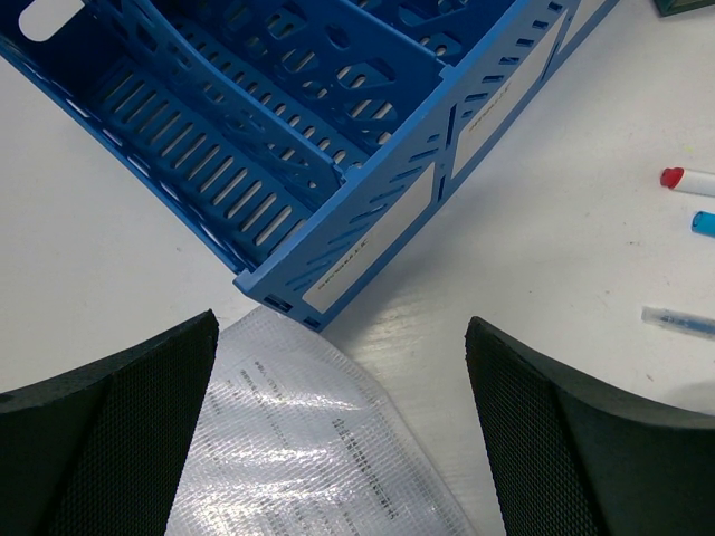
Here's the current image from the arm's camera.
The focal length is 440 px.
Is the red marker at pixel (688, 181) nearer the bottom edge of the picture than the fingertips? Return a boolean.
false

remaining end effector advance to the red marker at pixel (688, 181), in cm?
12.4

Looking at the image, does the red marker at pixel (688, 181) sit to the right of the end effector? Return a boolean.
true

